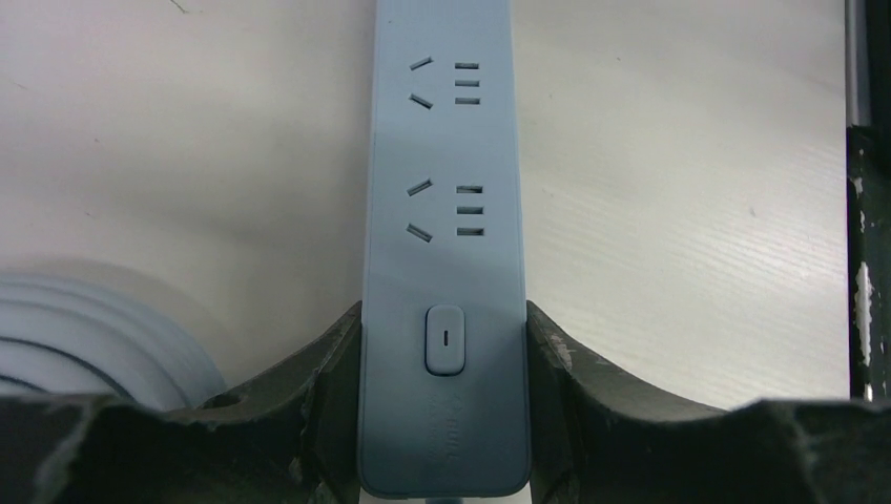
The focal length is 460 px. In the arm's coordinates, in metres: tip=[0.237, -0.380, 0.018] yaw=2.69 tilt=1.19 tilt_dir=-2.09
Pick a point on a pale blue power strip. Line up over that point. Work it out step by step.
Pale blue power strip: at (443, 398)
Going straight down, the gripper lands at: (446, 310)
Error right in the picture ≈ -0.006 m
Error up in the picture ≈ -0.027 m
Picture right, in the arm's axes = (cos(yaw), sin(yaw)) = (cos(2.69), sin(2.69)) = (-0.900, 0.436)
Picture up, in the arm's axes = (-sin(yaw), cos(yaw)) = (-0.436, -0.900)
Move = error right × picture right + error up × picture up = -0.006 × (-0.900, 0.436) + (-0.027) × (-0.436, -0.900) = (0.017, 0.022) m
Target = tip + move = (0.237, -0.380) + (0.017, 0.022) = (0.254, -0.358) m
Length of the move = √(0.017² + 0.022²) = 0.028 m
Already lined up (within 0.02 m)? 0.028 ≥ 0.02, so no
